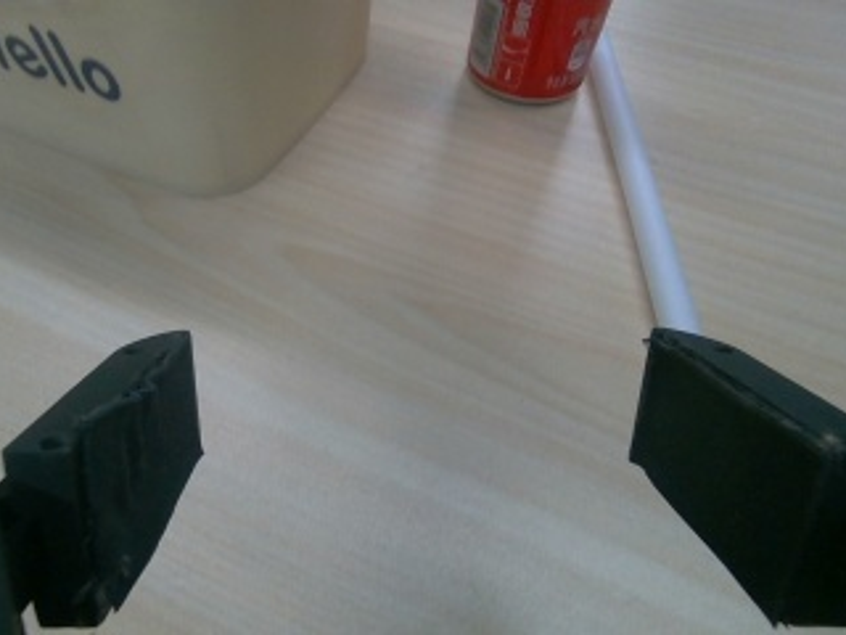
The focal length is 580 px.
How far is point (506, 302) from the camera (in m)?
0.201
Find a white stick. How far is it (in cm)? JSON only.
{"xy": [675, 308], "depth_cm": 19.8}
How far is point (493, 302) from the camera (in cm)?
20.1
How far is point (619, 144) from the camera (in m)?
0.247
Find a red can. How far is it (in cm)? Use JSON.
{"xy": [535, 38], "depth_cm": 24.2}
